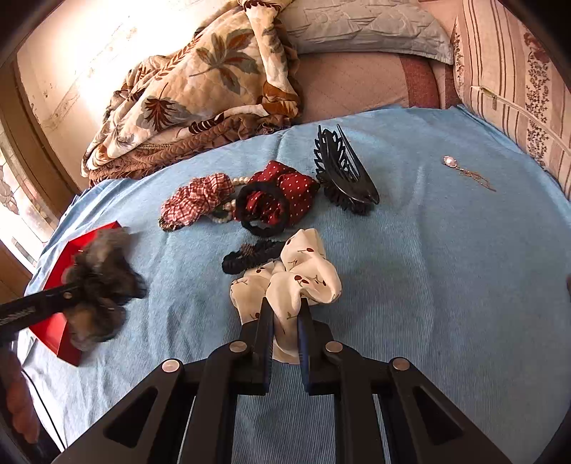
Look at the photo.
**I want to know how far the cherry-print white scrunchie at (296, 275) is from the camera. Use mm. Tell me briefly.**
Approximately 111 millimeters.

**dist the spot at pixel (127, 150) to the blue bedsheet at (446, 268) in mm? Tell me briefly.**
Just about 669 millimeters.

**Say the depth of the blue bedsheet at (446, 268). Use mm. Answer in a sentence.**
That's 137 millimeters.

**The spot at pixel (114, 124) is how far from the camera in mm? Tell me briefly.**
About 428 millimeters from the camera.

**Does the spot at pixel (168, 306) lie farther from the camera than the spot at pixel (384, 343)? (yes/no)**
Yes.

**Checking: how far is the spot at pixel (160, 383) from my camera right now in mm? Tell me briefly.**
About 51 millimeters from the camera.

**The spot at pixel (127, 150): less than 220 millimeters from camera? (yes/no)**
No.

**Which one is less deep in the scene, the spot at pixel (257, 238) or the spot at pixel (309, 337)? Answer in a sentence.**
The spot at pixel (309, 337) sits closer.

